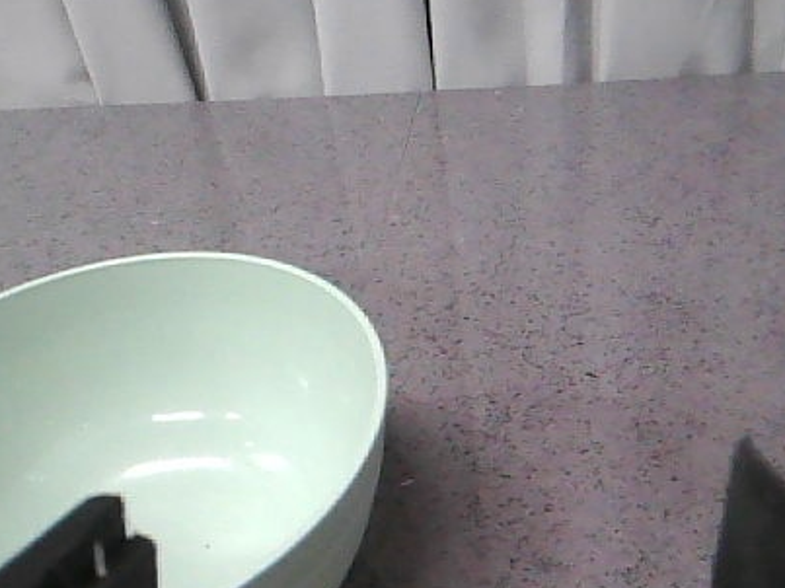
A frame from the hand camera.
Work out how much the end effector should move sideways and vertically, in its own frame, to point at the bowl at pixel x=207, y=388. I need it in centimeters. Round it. 9cm left, then 12cm down
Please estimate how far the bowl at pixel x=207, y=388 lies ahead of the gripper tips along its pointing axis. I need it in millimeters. approx. 282mm
